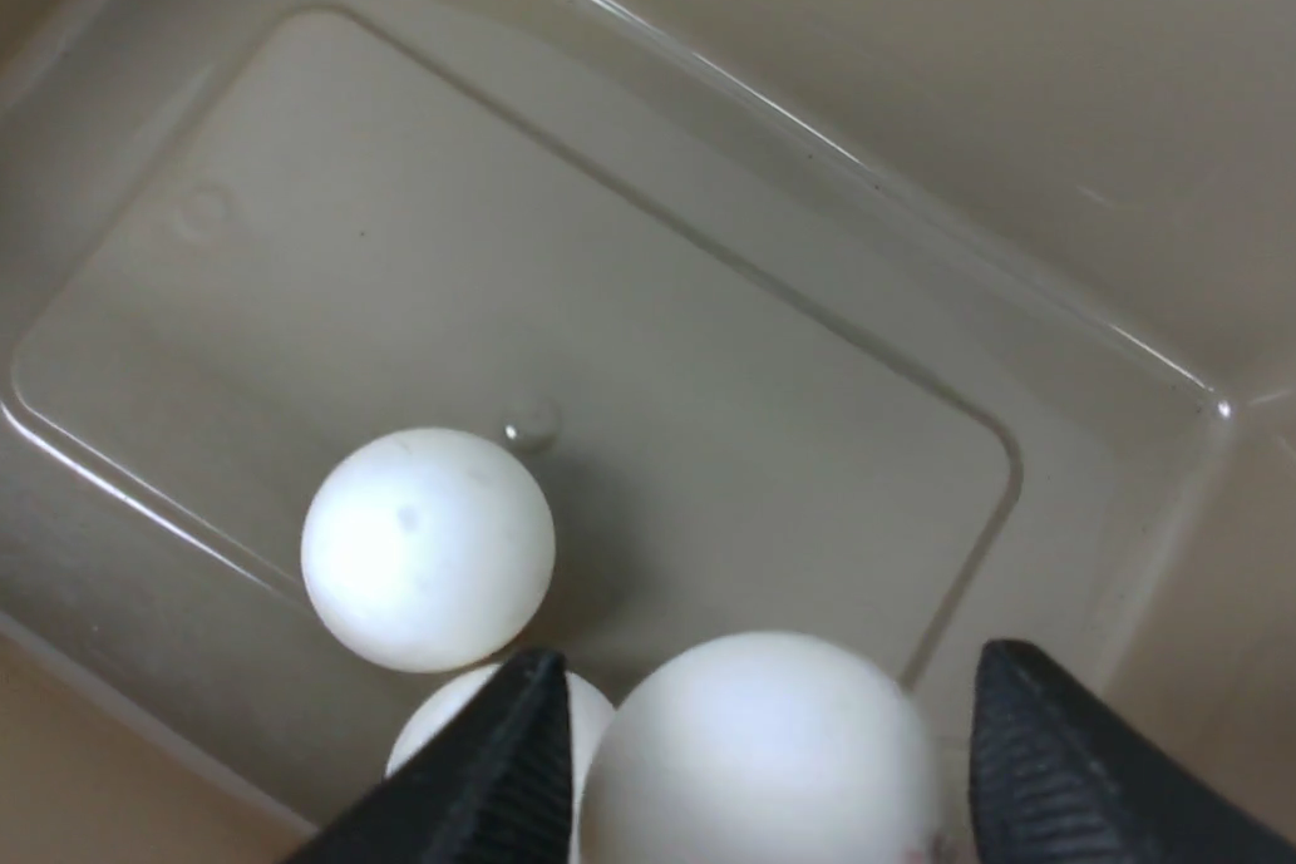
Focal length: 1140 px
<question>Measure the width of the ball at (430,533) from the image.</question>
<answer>That'd be about 0.04 m.</answer>
